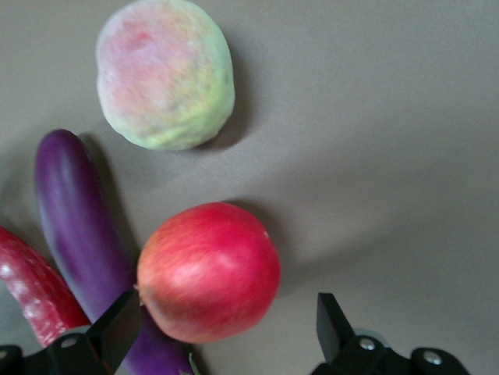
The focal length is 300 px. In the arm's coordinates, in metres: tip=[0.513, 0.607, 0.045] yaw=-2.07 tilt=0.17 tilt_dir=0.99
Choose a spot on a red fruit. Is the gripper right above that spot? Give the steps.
Red fruit: pixel (208, 271)
Spot straight below the gripper: (231, 298)
Error right in the picture ≈ -0.008 m
Error up in the picture ≈ 0.019 m
Picture right, in the arm's axes = (cos(yaw), sin(yaw)) = (cos(-2.07), sin(-2.07)) = (-0.479, -0.878)
Picture up, in the arm's axes = (-sin(yaw), cos(yaw)) = (0.878, -0.479)
Move = error right × picture right + error up × picture up = -0.008 × (-0.479, -0.878) + 0.019 × (0.878, -0.479) = (0.021, -0.002) m
New position = tip + move = (0.513, 0.607) + (0.021, -0.002) = (0.534, 0.605) m
Length of the move = √(0.021² + (-0.002)²) = 0.021 m
Lined up (within 0.02 m)? 0.021 ≥ 0.02, so no
